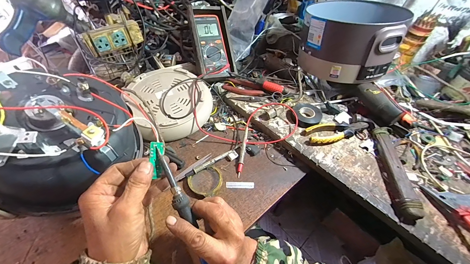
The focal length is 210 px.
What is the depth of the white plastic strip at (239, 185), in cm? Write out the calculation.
Edge pixels: (225, 185), (254, 185)
Physical size ≈ 5.9 cm
Size in pixels = 254 − 225 = 29 px
Depth = focal length × physical size / size in pixels = 210 × 5.9 / 29 = 42.7 cm
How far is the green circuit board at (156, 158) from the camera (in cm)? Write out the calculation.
Edge pixels: (157, 141), (156, 179)
Physical size ≈ 5.0 cm
Size in pixels = √((157 − 156)² + (179 − 141)²) = 38 px
Depth = focal length × physical size / size in pixels = 210 × 5.0 / 38 = 27.6 cm
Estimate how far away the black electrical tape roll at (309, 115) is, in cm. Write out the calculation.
Edge pixels: (295, 113), (322, 113)
Physical size ≈ 6.5 cm
Size in pixels = 322 − 295 = 27 px
Depth = focal length × physical size / size in pixels = 210 × 6.5 / 27 = 50.6 cm
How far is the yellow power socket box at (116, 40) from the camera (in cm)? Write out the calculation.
Edge pixels: (86, 45), (140, 29)
Physical size ≈ 14.7 cm
Size in pixels = √((140 − 86)² + (45 − 29)²) = 56 px
Depth = focal length × physical size / size in pixels = 210 × 14.7 / 56 = 55.1 cm
